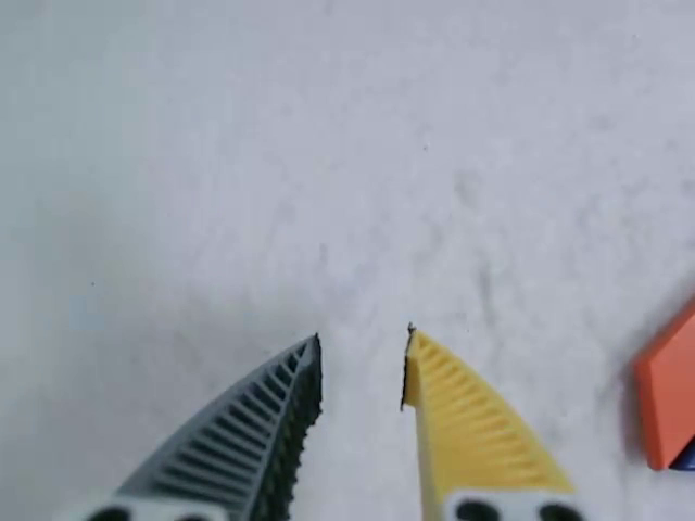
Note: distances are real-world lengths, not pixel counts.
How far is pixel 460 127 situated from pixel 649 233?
0.266 ft

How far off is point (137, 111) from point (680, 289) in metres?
0.228

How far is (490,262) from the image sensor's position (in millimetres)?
182

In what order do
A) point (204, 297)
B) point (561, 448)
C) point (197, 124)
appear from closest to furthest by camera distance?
point (561, 448)
point (204, 297)
point (197, 124)

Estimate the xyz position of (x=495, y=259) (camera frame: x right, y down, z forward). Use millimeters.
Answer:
(55, 0, 182)

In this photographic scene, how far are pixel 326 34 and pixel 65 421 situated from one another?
0.190 m

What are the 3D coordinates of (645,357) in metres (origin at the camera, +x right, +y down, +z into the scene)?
(0.098, 0.032, 0.163)

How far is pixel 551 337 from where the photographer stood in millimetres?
172

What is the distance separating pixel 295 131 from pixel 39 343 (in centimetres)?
13.0

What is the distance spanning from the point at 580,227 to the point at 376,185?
0.078 meters

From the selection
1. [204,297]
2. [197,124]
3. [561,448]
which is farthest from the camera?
[197,124]

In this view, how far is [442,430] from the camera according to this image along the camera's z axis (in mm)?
97

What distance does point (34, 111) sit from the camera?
0.729 feet

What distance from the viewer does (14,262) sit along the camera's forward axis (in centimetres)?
19.9

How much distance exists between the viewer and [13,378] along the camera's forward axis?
0.184 meters

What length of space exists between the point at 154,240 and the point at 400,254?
3.85 inches

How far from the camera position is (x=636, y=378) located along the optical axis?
0.543 ft

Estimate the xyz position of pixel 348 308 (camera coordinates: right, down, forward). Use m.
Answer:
(0.000, 0.018, 0.181)

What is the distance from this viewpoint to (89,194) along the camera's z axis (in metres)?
0.206

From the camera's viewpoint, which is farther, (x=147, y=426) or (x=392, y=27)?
(x=392, y=27)

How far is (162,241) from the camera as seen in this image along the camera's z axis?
0.644ft

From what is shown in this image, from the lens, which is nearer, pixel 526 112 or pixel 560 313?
pixel 560 313

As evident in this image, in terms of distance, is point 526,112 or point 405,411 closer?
point 405,411
